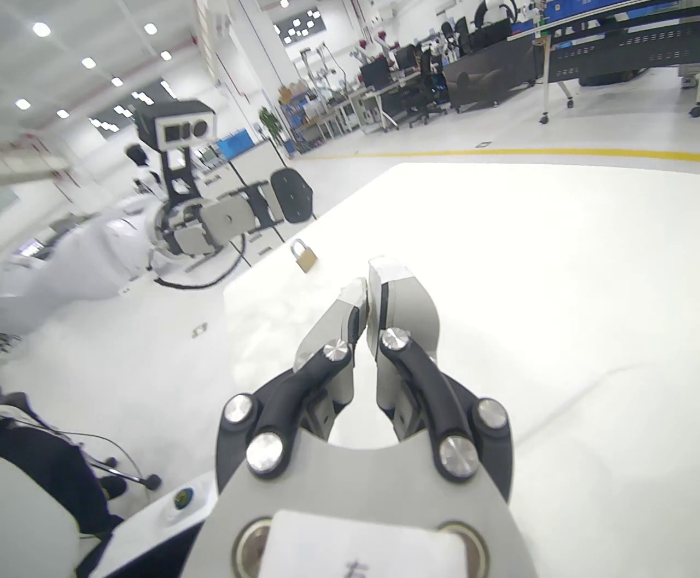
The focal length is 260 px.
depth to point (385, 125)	16 feet
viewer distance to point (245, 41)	14 feet
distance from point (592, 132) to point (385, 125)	12 feet
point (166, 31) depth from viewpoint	15 feet
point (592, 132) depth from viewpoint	6 feet
